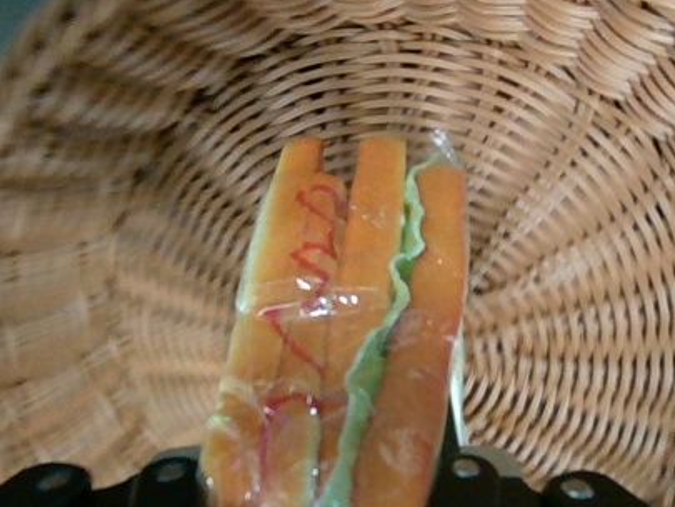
pixel of the sandwich: (x=342, y=371)
viewer distance to the spot at (x=607, y=60): 17 cm
range the spot at (x=467, y=361) to the spot at (x=205, y=336): 10 cm
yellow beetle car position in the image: not visible
